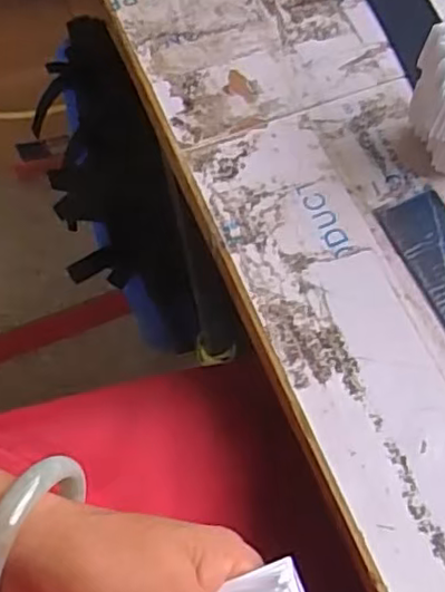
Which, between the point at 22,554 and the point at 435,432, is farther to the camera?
the point at 435,432

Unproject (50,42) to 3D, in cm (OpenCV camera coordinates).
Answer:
(-24.9, -36.8, 105.3)

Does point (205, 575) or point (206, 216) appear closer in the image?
point (205, 575)

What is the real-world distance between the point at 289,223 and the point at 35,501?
205 mm

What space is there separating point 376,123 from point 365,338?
0.143 metres

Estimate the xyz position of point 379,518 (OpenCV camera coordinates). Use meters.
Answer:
(0.075, 0.106, 0.326)

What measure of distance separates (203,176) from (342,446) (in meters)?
0.178

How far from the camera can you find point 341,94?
1.438 ft

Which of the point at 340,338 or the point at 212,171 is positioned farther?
the point at 212,171

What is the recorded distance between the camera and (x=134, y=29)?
47.4cm

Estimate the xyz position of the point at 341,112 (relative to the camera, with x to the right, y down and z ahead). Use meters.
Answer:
(0.074, -0.113, 0.434)

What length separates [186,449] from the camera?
39.2 cm

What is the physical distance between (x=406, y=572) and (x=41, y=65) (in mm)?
970

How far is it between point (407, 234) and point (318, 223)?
0.050 metres

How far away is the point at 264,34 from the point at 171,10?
66 mm

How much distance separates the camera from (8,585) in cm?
27.3

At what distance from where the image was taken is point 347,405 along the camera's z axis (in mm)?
351

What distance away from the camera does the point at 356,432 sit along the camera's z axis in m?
0.344

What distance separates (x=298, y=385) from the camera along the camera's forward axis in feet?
1.176

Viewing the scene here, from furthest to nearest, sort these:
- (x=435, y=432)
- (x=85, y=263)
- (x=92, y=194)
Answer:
(x=92, y=194)
(x=85, y=263)
(x=435, y=432)

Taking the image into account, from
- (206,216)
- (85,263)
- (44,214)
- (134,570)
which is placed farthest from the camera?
(44,214)

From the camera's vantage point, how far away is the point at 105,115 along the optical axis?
97.4 cm

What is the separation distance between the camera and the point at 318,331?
14.54 inches
